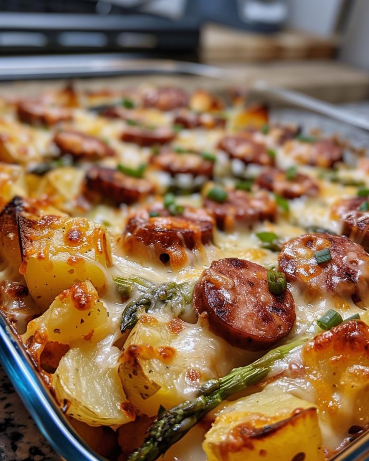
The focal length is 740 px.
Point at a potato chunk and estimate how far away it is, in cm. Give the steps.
Location: (168, 361)
Edges: (124, 384), (215, 337)
Size in the image = sqrt((215 - 124)**2 + (384 - 337)**2) = 102 px
Real size ~ 3.0 cm
Depth = focal length * real size / size in the image = 740 * 3.0 / 102 = 21.8 cm
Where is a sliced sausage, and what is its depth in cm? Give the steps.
Location: (243, 304)
Edges: (203, 273), (285, 335)
Size in the image = sqrt((285 - 203)**2 + (335 - 273)**2) = 103 px
Real size ~ 3.2 cm
Depth = focal length * real size / size in the image = 740 * 3.2 / 103 = 23.0 cm
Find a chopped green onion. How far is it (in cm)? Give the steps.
Location: (132, 170)
Edges: (116, 168), (143, 171)
Size in the image = sqrt((143 - 116)**2 + (171 - 168)**2) = 27 px
Real size ~ 1.3 cm
Depth = focal length * real size / size in the image = 740 * 1.3 / 27 = 35.6 cm
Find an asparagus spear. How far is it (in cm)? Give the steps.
Location: (152, 298)
Edges: (127, 304), (192, 288)
Size in the image = sqrt((192 - 127)**2 + (304 - 288)**2) = 67 px
Real size ~ 2.2 cm
Depth = focal length * real size / size in the image = 740 * 2.2 / 67 = 24.3 cm
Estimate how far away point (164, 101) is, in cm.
46.5
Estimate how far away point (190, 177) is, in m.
0.355
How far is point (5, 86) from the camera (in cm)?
45.4
